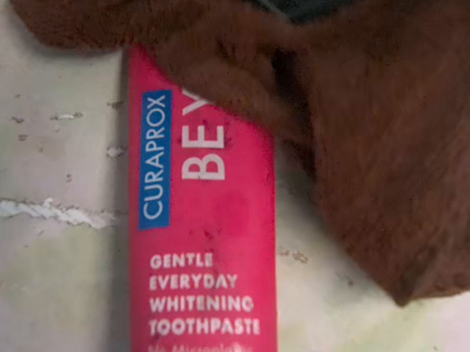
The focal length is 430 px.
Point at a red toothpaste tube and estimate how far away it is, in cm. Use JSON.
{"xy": [200, 155], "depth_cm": 8.9}
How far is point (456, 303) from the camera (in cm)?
11.4
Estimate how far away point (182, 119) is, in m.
0.093
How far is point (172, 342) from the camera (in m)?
0.082
